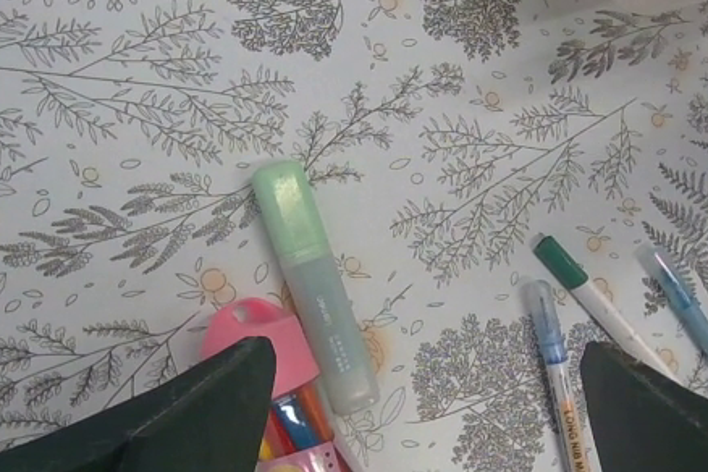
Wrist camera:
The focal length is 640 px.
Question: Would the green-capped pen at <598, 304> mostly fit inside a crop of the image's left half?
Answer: No.

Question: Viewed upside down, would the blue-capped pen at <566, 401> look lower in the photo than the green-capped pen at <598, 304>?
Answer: No.

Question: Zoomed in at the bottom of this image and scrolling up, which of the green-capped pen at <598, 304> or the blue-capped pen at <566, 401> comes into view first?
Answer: The blue-capped pen.

